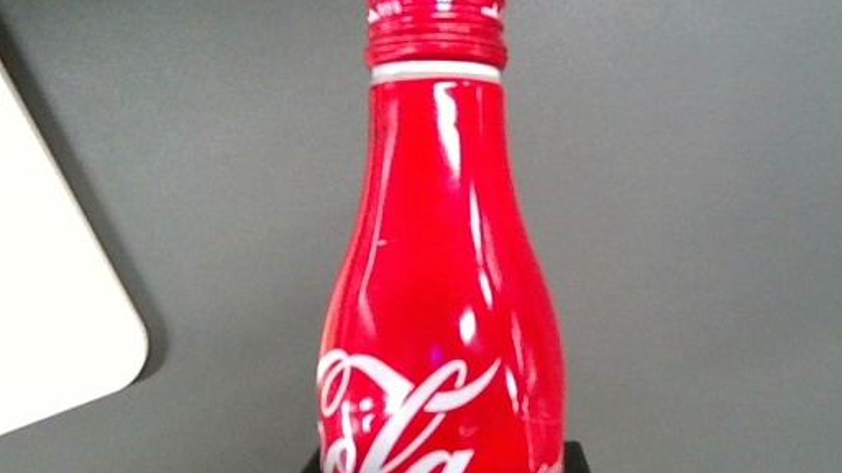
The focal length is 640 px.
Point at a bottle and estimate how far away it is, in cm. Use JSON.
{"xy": [439, 365], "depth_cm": 11.1}
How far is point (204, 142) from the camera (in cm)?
38.5
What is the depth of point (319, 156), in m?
0.390
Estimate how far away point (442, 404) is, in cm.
11.0
